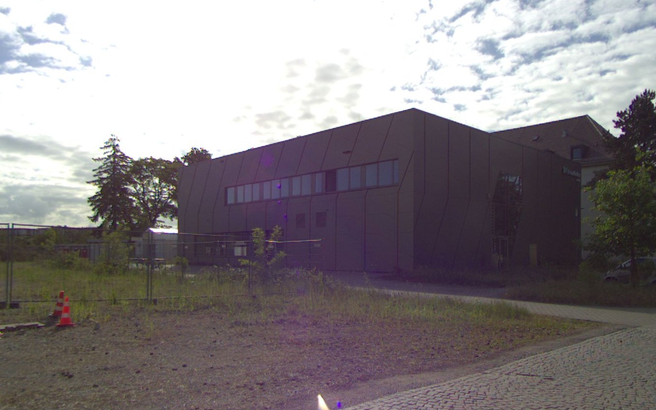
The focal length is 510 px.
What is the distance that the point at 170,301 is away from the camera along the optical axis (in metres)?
12.6

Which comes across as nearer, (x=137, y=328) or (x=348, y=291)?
(x=137, y=328)

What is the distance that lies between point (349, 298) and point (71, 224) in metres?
7.82

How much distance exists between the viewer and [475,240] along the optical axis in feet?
123

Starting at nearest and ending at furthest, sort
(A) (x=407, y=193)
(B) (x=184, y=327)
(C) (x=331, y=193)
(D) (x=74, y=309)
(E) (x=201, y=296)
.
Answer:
(B) (x=184, y=327) → (D) (x=74, y=309) → (E) (x=201, y=296) → (A) (x=407, y=193) → (C) (x=331, y=193)

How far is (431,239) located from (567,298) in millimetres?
16635

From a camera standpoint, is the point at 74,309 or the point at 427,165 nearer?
the point at 74,309

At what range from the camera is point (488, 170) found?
39.0 meters

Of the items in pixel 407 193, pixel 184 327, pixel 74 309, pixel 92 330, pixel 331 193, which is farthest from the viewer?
pixel 331 193

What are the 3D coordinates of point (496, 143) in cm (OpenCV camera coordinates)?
(1274, -446, 3995)

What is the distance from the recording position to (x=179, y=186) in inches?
2068

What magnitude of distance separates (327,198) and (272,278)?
17.4m

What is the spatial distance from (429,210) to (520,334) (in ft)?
79.6

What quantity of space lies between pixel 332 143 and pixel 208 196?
55.0 feet

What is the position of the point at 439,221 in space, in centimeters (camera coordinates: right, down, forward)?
(733, 112, 3414)

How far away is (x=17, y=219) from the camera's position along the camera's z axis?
11.9 meters

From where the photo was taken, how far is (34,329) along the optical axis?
26.5 ft

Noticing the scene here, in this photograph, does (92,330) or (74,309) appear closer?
(92,330)

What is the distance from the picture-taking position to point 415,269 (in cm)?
2640

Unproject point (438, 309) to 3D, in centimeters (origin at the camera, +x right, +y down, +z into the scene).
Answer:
(267, 246, 1241)

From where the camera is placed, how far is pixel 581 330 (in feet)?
32.7

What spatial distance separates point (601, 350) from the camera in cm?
786

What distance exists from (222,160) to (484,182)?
22944 mm
